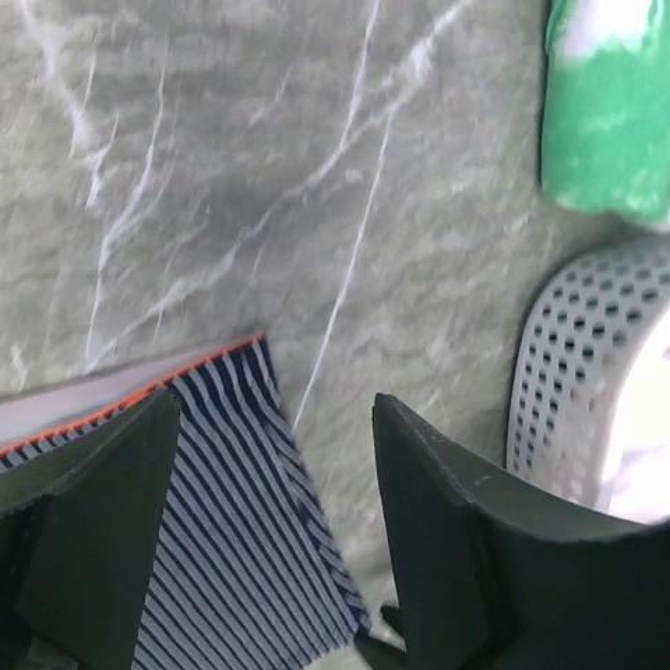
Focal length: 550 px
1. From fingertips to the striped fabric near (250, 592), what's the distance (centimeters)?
It's 19.4 centimeters.
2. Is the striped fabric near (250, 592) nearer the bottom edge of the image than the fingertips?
Yes.
